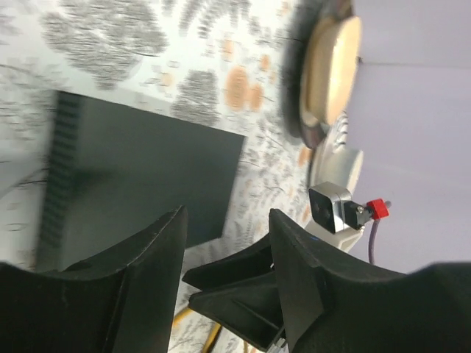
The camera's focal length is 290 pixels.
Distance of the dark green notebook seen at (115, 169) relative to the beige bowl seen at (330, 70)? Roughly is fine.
0.30 meters
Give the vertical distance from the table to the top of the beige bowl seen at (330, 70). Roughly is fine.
0.05 meters
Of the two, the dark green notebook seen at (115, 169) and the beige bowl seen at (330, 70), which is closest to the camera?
the dark green notebook
